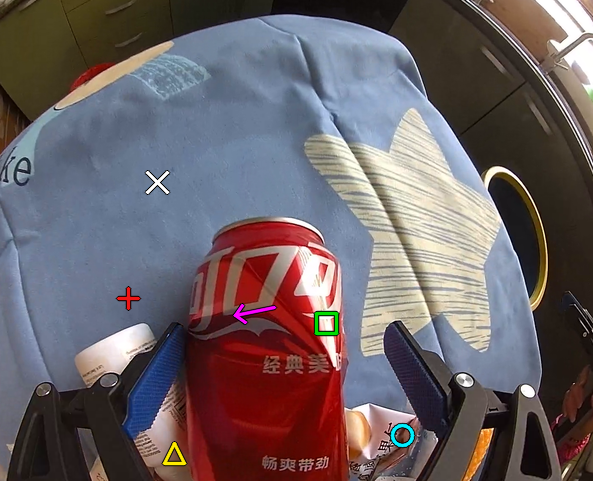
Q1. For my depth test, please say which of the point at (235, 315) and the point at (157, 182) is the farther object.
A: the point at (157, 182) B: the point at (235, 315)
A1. A

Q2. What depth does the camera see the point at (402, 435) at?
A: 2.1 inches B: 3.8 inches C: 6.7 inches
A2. B

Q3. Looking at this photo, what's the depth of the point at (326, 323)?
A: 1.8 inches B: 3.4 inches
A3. B

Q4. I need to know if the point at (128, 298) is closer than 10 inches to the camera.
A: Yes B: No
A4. A

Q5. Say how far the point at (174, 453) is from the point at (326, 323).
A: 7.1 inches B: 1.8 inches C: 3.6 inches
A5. C

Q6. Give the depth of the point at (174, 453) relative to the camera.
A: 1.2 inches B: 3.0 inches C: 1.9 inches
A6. B

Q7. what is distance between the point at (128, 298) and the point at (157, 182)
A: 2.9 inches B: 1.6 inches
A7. A

